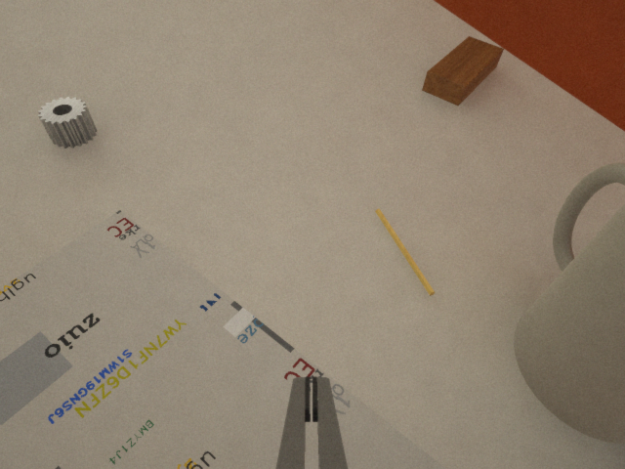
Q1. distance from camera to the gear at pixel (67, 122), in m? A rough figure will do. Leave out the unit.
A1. 0.31

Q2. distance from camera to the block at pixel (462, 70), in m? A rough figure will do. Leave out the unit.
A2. 0.39

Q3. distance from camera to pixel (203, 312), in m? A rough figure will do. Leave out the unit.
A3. 0.25

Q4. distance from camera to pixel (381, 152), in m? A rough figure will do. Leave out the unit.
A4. 0.34

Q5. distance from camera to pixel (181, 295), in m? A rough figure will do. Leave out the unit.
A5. 0.25

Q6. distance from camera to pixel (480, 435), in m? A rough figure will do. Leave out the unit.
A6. 0.21

